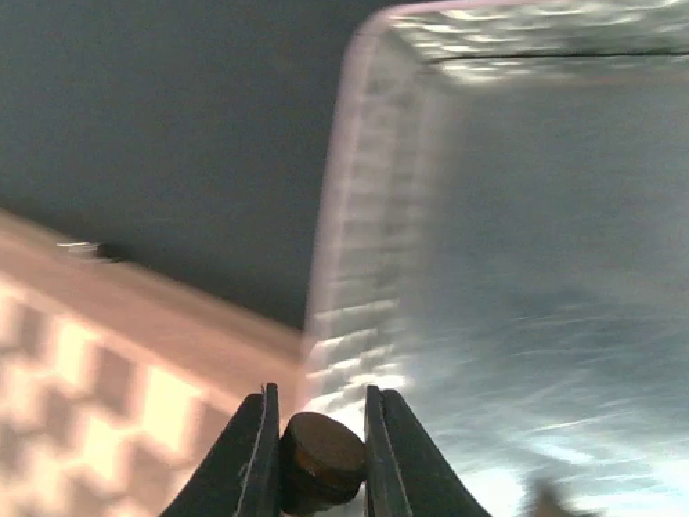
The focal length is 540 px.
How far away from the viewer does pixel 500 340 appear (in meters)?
0.17

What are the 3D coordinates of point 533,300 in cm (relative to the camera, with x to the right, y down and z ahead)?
(5.7, 1.3, 17.0)

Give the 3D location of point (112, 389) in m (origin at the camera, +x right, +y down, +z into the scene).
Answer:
(-0.098, 0.055, 0.224)

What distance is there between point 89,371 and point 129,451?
4.0cm

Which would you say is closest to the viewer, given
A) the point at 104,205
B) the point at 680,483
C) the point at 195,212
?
the point at 680,483

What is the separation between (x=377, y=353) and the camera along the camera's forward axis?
18.7 centimetres

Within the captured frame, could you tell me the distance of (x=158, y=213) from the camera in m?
0.24

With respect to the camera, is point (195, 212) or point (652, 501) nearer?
point (652, 501)

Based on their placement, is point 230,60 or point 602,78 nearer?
point 602,78

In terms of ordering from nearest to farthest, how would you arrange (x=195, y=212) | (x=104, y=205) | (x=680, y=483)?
(x=680, y=483) → (x=195, y=212) → (x=104, y=205)

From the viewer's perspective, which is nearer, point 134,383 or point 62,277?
point 134,383

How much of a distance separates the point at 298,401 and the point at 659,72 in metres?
0.14

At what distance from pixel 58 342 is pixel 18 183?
11.2cm

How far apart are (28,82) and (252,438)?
11.85 inches

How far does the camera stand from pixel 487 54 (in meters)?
0.17

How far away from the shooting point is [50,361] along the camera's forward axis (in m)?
0.24

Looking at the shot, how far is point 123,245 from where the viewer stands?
254mm

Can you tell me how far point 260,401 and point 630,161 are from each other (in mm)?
128

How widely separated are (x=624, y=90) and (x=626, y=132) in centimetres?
1.2

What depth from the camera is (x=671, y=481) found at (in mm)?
155

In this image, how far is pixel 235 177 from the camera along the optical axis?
223mm

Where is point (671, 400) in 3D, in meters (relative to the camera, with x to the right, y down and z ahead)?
(0.089, 0.038, 0.154)

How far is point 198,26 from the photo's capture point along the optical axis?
23.2 cm
